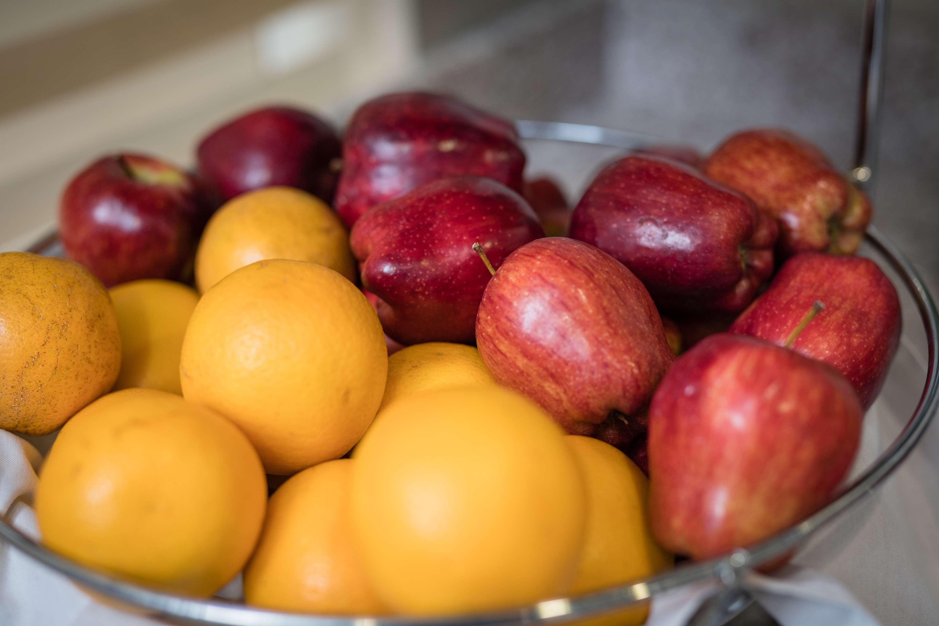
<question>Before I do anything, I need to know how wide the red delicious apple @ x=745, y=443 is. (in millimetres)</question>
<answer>Close to 76 mm.</answer>
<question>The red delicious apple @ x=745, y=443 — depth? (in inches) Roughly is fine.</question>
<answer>Its depth is about 12 in.</answer>
